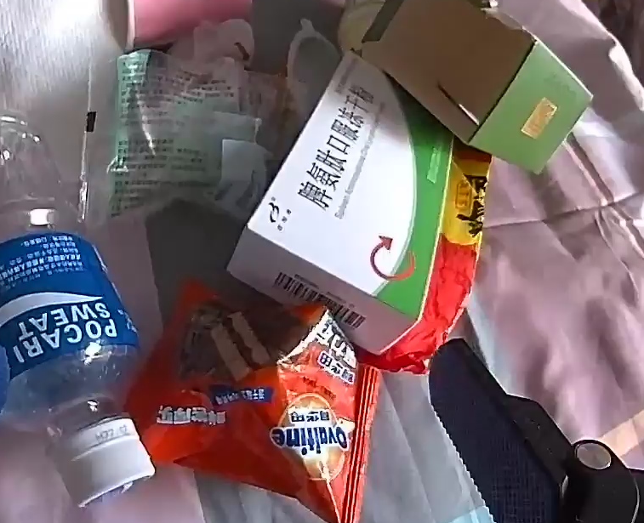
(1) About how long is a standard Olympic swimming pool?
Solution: It is 50 metres long.
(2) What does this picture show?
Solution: It shows an assortment of packaged items, boxes and a bottle on a cloth, with a black gripper at the edge.
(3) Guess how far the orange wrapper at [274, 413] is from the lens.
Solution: 171 mm
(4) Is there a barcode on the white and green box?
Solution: Yes, there is a barcode on the box.
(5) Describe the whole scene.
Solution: Various packages and a plastic drink bottle lie on a rumpled, pale fabric surface in bright light. Among them are cardboard boxes, shiny snack-style wrappers and a clear plastic packet with printing on it. Part of a black gripper reaches in from the lower right.
